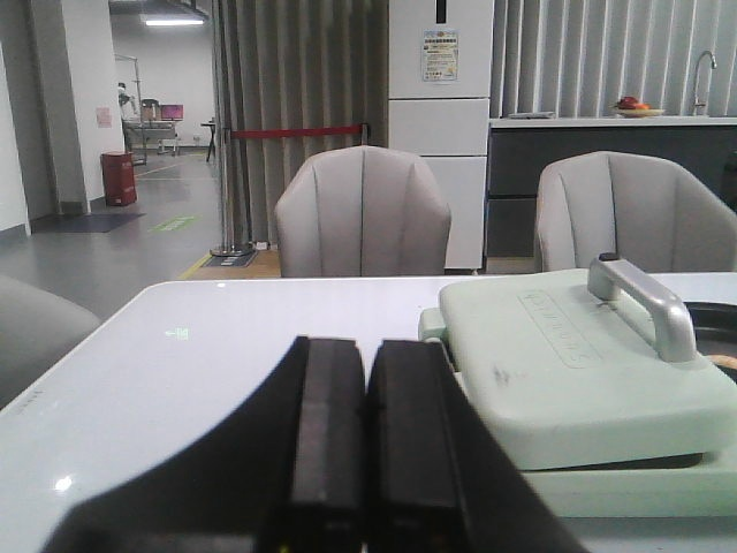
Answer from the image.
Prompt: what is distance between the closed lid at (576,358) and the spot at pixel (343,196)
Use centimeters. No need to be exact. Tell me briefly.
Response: About 129 cm.

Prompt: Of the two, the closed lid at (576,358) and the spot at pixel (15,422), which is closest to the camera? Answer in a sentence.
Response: The closed lid at (576,358) is closest.

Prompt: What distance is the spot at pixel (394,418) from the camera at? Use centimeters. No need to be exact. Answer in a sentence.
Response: That's 9 cm.

